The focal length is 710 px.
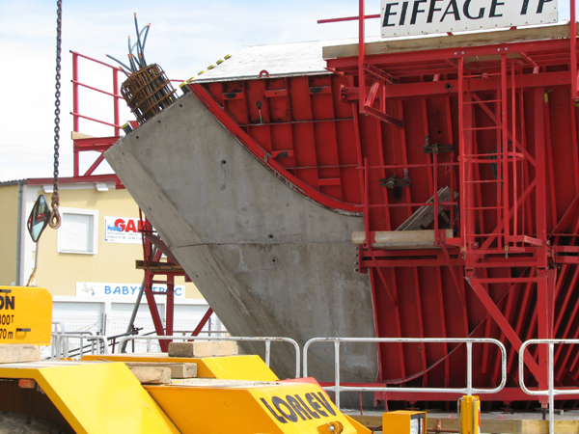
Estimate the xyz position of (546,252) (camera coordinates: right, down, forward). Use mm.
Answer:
(3387, 464, 9359)

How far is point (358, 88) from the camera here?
32.6ft

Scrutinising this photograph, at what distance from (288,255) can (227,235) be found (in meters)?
1.08

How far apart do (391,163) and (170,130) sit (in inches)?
147

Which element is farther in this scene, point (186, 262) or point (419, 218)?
point (186, 262)

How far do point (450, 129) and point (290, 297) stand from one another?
3.62 meters

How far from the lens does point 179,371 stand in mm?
5797

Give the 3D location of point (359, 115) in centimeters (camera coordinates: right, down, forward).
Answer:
(106, -154, 1073)

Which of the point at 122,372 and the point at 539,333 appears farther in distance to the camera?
the point at 539,333

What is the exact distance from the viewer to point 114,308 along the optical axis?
29.5m

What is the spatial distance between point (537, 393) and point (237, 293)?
537 cm

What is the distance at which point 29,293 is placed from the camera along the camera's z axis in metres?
6.01

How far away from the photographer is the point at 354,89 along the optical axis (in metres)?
9.98

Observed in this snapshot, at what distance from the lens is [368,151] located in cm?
1088

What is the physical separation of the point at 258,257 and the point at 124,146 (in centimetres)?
300

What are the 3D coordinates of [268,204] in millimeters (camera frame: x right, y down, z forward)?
(-334, -194, 11453)

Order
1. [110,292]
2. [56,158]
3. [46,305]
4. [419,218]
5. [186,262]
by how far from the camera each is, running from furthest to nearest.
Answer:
[110,292] > [186,262] > [419,218] > [56,158] > [46,305]

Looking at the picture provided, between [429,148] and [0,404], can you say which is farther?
[429,148]

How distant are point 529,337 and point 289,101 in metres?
5.02

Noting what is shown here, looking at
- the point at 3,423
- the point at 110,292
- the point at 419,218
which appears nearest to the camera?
the point at 3,423

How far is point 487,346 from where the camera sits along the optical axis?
33.3 ft

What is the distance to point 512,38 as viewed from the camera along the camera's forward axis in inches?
342

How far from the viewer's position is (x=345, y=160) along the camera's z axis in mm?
11211
